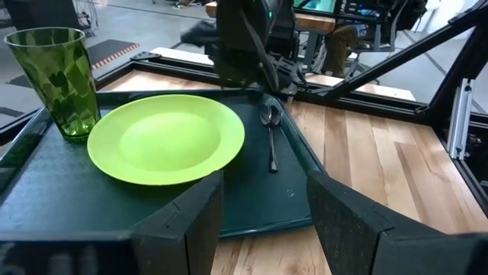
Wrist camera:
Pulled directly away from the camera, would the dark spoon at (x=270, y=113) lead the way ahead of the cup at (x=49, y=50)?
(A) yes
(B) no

A

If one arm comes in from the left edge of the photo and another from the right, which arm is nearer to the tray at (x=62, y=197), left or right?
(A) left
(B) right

A

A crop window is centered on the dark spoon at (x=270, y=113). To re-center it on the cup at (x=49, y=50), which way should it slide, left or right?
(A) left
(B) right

A

